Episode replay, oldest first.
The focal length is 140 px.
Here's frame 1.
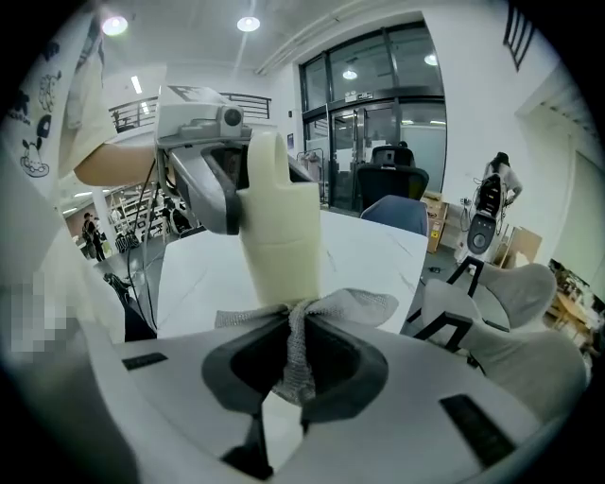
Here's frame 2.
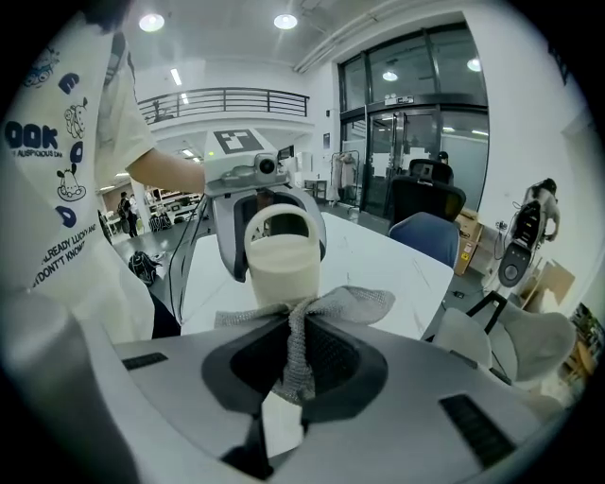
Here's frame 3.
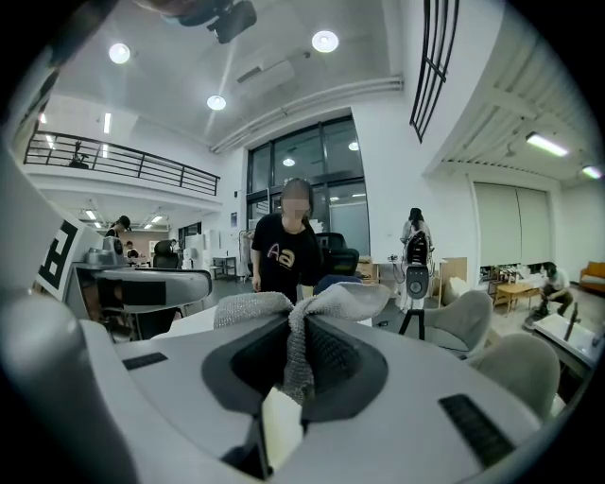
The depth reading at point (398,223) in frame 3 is 2411 millimeters.
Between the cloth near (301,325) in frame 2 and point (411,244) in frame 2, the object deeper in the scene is point (411,244) in frame 2.
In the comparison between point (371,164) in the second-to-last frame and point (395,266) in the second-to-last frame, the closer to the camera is point (395,266) in the second-to-last frame.
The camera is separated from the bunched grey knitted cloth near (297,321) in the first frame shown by 94 millimeters.
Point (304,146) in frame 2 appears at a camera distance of 4234 millimeters.
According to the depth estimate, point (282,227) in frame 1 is 97 millimeters from the camera.
